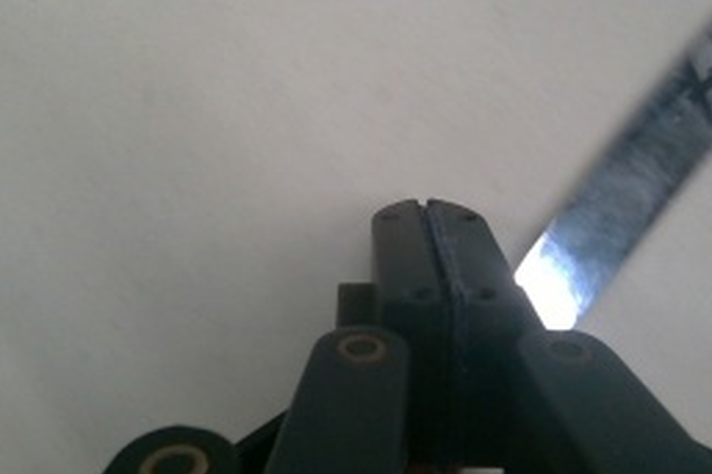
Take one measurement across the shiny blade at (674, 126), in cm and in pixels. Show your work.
Physical size ≈ 1.5 cm
Opposite edges: (644, 102), (707, 152)
Apparent size = sqrt((707 - 644)^2 + (152 - 102)^2) = 80 px
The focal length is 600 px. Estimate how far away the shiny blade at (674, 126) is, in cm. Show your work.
Distance from the camera = focal length * physical size / apparent size = 600 * 1.5 / 80 = 11.2 cm
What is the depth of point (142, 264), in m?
0.12
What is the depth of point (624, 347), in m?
0.11
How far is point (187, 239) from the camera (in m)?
0.12
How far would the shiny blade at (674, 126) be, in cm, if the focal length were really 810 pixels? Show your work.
Distance from the camera = focal length * physical size / apparent size = 810 * 1.5 / 80 = 15.2 cm
